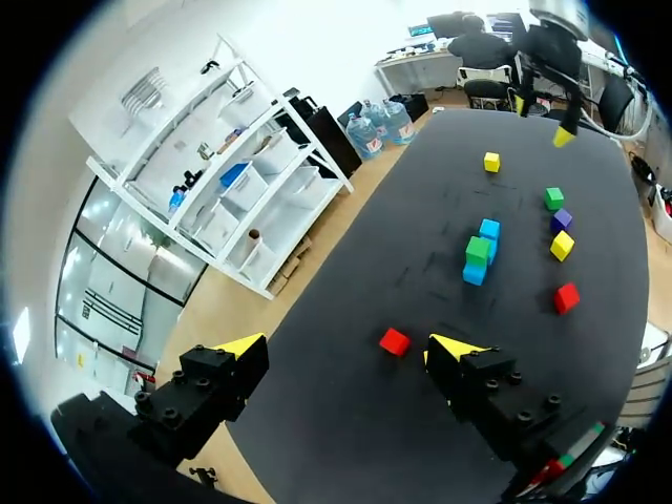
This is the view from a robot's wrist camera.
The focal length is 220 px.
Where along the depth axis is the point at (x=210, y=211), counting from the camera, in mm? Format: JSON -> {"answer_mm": 1125}
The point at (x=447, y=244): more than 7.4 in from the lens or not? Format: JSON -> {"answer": true}
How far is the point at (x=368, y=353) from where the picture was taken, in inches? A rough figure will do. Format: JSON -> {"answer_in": 13}
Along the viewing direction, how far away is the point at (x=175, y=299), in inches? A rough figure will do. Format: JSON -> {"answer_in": 89}
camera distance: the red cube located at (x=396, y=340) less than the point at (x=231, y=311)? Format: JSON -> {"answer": true}
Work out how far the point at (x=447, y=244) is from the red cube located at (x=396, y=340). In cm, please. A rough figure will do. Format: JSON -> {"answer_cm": 19}
